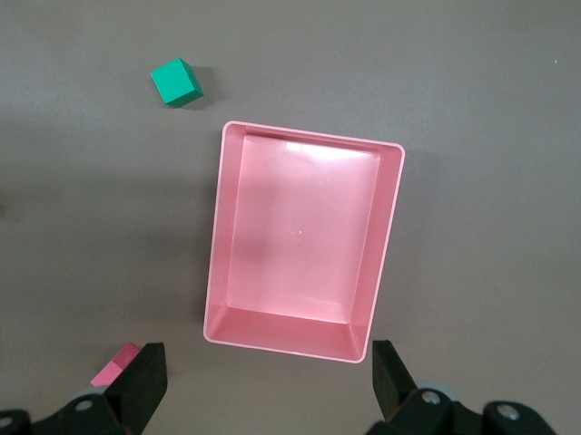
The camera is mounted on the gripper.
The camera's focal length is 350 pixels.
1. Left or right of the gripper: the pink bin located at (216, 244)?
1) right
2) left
2) left
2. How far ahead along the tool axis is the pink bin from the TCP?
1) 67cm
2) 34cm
2) 34cm
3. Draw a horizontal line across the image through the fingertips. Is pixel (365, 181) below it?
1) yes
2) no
2) no
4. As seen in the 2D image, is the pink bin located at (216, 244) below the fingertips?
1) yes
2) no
2) no
